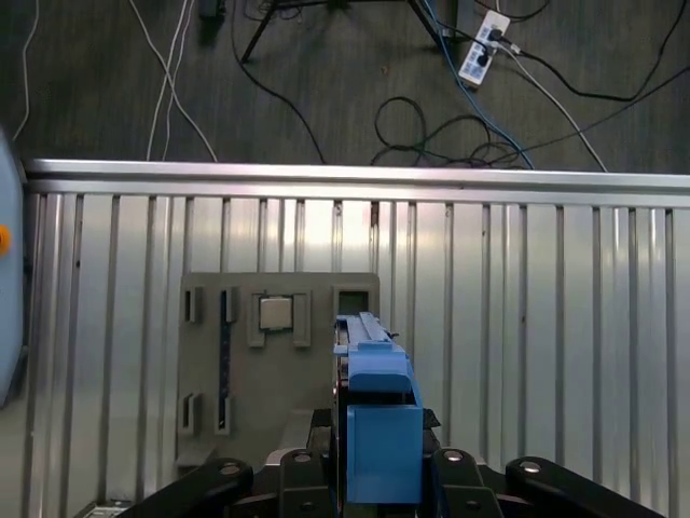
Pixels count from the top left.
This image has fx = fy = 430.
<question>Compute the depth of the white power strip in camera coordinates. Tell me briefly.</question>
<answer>Roughly 130 centimeters from the viewpoint.</answer>
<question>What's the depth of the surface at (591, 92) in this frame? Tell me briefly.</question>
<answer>132 centimeters from the camera.</answer>
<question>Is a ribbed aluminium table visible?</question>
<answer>Yes.</answer>
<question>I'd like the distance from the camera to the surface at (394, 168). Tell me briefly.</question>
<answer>About 46 centimeters.</answer>
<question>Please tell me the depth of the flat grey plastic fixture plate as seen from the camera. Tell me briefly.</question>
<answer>Somewhere near 44 centimeters.</answer>
